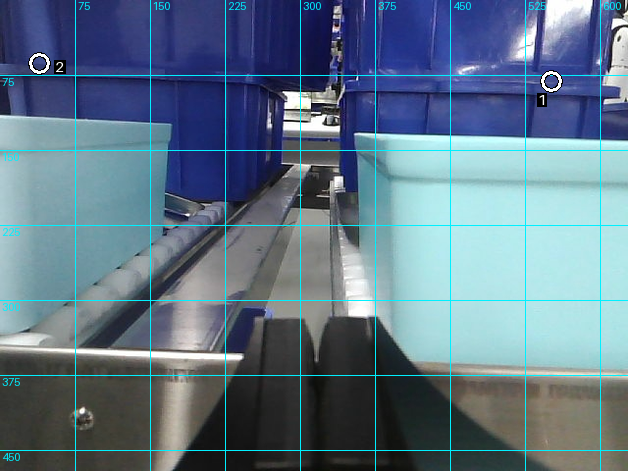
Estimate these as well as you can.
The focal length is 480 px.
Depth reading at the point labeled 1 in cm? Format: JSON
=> {"estimate_cm": 61.6}
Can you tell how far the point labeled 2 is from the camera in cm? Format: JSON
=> {"estimate_cm": 62.0}
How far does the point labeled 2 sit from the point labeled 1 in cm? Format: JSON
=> {"estimate_cm": 64.7}
